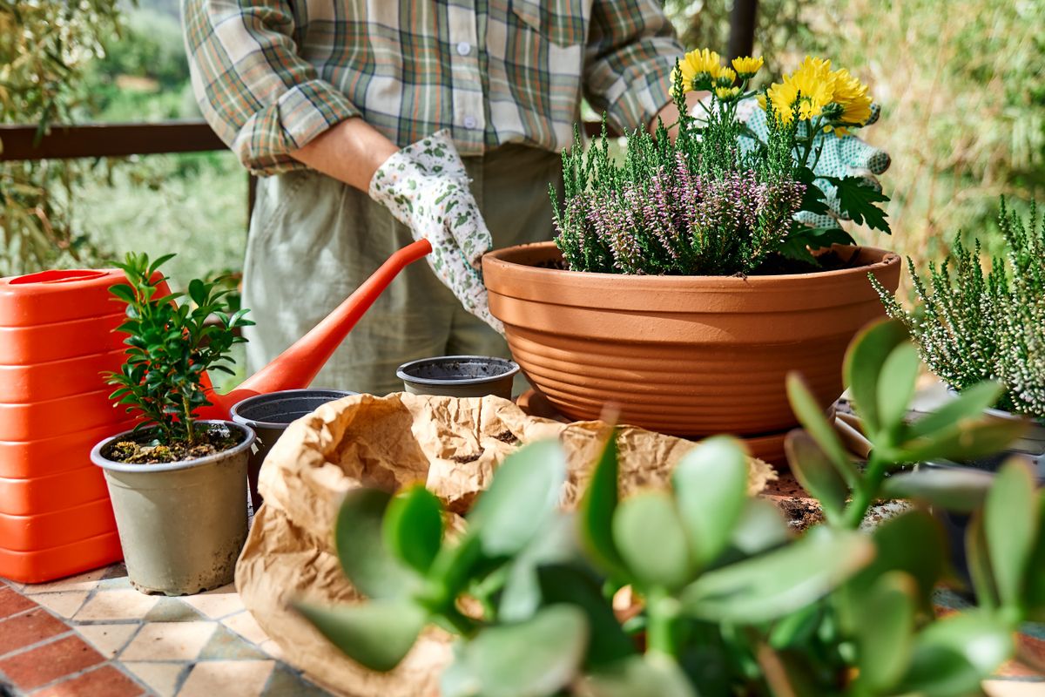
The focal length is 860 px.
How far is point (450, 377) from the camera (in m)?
0.973
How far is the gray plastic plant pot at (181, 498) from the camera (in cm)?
69.9
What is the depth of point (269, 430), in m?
0.850
